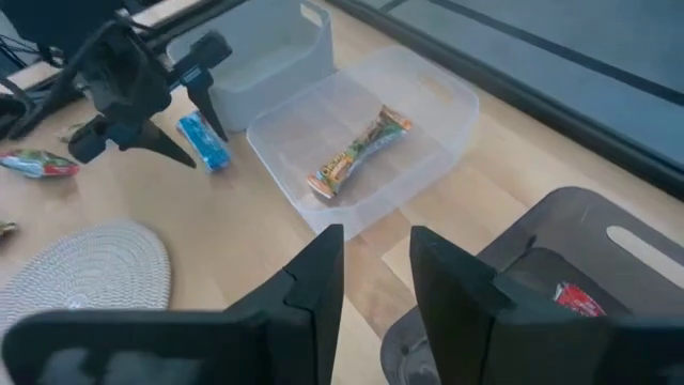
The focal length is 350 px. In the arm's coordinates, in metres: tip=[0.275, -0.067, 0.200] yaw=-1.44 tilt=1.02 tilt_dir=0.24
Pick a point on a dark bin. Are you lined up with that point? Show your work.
Dark bin: at (599, 246)
Going straight down, the gripper lands at: (402, 371)
Error right in the image: about 0.162 m
Error up in the image: about 0.077 m
Image right, in the arm's axes = (cos(yaw), sin(yaw)) = (cos(-1.44), sin(-1.44)) = (0.130, -0.991)
Image up, in the arm's axes = (-sin(yaw), cos(yaw)) = (0.991, 0.130)
Move = error right * image right + error up * image up = 0.162 * (0.130, -0.991) + 0.077 * (0.991, 0.130) = (0.097, -0.151) m
Target = tip + move = (0.275, -0.067) + (0.097, -0.151) = (0.372, -0.218) m
Length of the move = sqrt(0.097^2 + (-0.151)^2) = 0.179 m
Lined up (within 0.02 m)? 0.179 >= 0.02, so no
